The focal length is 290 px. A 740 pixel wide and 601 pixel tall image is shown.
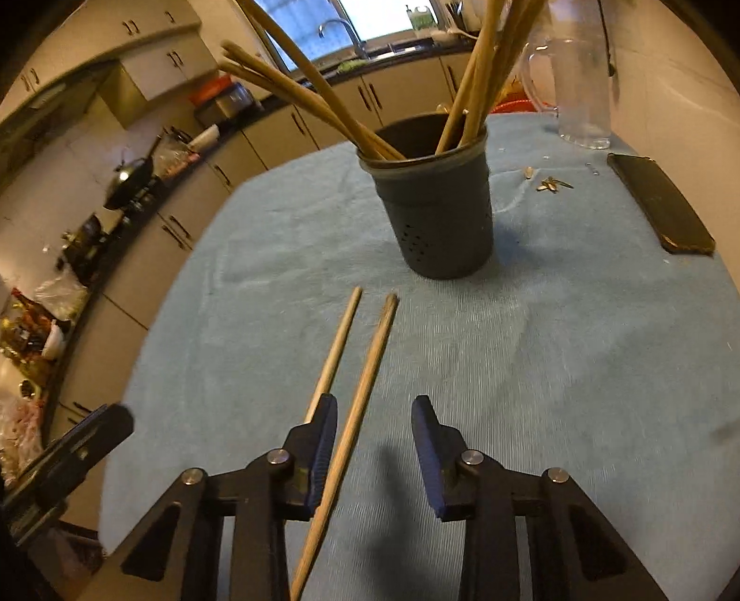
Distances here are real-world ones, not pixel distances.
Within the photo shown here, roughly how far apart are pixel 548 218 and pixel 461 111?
0.122 meters

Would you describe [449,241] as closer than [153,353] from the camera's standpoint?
Yes

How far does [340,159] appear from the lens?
41.6 centimetres

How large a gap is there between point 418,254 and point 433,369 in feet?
0.257

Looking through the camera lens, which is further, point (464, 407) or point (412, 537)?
point (464, 407)

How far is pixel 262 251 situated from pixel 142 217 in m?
0.934

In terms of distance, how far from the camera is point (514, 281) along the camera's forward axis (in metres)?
0.185

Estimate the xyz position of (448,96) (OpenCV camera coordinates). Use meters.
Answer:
(0.354, -0.949, 1.062)

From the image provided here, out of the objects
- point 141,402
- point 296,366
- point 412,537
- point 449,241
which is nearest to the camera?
point 412,537

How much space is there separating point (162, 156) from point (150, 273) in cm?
78.1

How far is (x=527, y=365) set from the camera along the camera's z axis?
0.148 meters

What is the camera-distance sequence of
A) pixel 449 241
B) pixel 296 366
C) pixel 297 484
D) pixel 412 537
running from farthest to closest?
pixel 296 366
pixel 449 241
pixel 412 537
pixel 297 484

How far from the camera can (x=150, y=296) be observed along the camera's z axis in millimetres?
836

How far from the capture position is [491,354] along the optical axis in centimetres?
16.1

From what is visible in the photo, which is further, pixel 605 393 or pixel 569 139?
pixel 569 139

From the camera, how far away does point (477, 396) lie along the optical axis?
149 mm

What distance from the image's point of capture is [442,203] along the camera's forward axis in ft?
0.510

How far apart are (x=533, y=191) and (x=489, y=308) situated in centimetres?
14.8

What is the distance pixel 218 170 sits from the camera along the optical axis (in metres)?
1.171

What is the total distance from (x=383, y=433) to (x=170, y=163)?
162.6 centimetres

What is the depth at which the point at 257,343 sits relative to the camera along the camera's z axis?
235mm

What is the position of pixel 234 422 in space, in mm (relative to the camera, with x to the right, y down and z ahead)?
(-106, 92, 194)

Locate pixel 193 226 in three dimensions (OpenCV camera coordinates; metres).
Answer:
(-0.746, -0.332, 1.041)
